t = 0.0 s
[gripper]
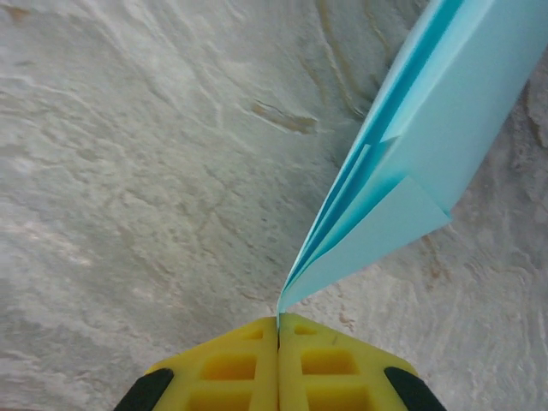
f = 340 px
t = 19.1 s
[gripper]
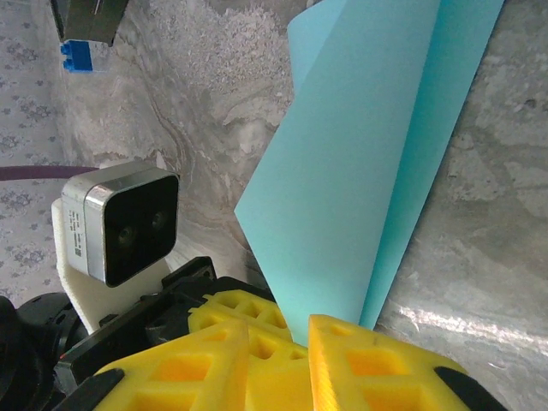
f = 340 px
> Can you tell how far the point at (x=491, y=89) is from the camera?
8.8 cm
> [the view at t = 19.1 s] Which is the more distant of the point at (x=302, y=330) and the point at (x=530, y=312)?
the point at (x=302, y=330)
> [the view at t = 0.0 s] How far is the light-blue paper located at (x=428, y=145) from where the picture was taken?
12.5 cm
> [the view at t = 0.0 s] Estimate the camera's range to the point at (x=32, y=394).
11.0 cm
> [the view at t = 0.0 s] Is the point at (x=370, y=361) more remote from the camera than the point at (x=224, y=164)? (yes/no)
no
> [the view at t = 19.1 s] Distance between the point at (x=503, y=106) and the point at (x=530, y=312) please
5.6 cm
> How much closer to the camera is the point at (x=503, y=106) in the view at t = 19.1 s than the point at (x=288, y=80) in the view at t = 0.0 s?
2.4 cm
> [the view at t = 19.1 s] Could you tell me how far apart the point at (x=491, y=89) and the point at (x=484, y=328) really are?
7.0 cm
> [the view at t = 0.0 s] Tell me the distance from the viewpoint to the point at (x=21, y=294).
10.2 cm
